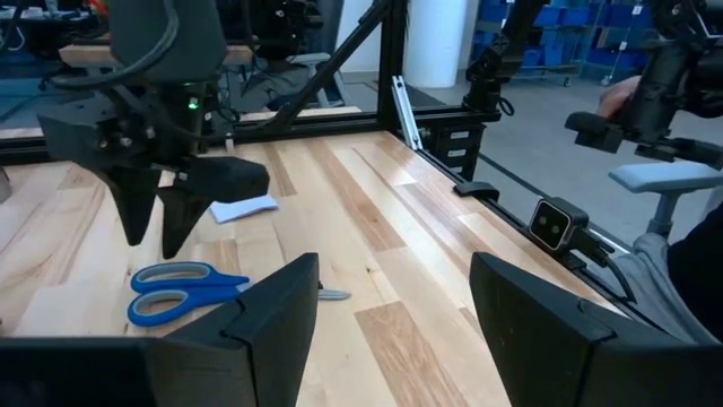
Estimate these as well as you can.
depth to pixel 612,43 (inches) = 193
pixel 380,129 z-depth (inches) = 30
pixel 149,245 or pixel 589,59 in front = pixel 149,245
depth at pixel 154,26 (inches) = 8
